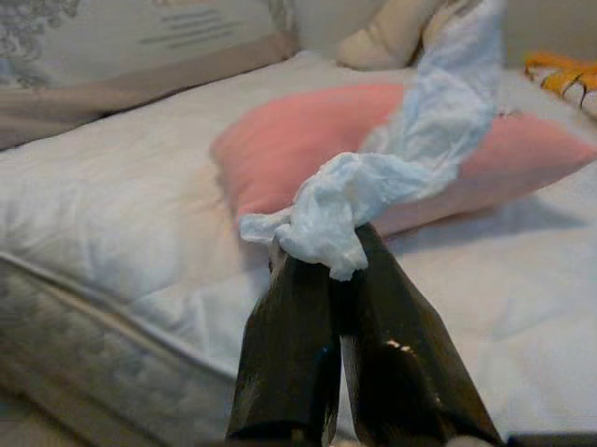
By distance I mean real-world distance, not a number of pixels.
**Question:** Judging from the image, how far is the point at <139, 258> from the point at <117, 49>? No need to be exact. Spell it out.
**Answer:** Twenty-four inches.

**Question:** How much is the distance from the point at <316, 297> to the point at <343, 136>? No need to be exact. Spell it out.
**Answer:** Eleven inches.

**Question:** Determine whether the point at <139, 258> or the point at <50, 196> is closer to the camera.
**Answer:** The point at <139, 258>.

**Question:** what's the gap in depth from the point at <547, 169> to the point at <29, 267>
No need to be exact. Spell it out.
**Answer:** Three inches.

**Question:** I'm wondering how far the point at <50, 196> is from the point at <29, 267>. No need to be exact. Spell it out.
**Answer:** Four inches.

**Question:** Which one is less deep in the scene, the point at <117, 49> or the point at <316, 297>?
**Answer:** The point at <316, 297>.

